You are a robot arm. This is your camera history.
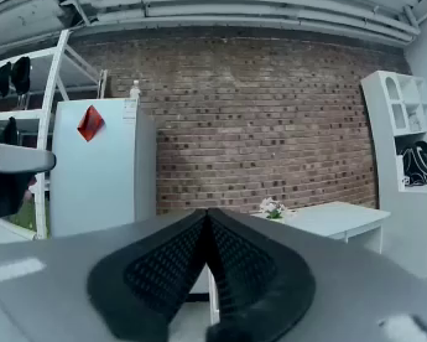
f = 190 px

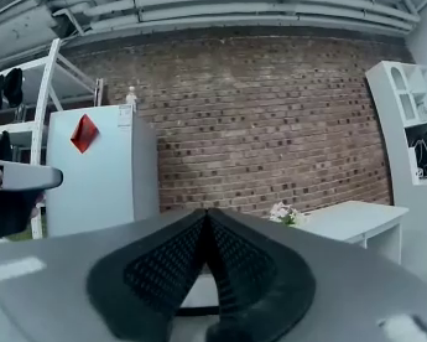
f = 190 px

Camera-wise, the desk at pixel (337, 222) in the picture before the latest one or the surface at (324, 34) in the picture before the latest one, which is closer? the desk at pixel (337, 222) in the picture before the latest one
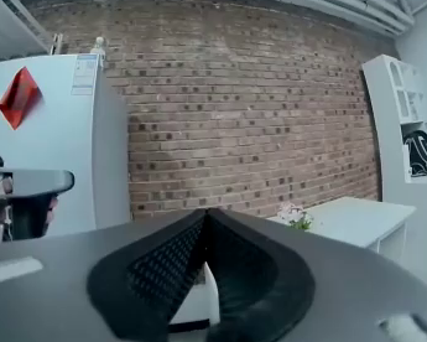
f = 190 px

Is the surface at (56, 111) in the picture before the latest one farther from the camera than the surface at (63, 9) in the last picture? yes
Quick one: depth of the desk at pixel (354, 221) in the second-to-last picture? 3.3 feet
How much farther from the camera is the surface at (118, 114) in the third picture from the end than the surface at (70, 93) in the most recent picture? 1.5 feet
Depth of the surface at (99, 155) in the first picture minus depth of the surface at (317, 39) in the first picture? -2.2 feet
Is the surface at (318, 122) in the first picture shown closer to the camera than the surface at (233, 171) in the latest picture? no
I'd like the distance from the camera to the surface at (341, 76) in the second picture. 4.8 feet
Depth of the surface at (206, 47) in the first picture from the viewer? 4.8 feet
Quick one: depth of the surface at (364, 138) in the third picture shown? 4.7 feet
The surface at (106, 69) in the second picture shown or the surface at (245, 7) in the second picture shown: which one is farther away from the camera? the surface at (106, 69) in the second picture shown
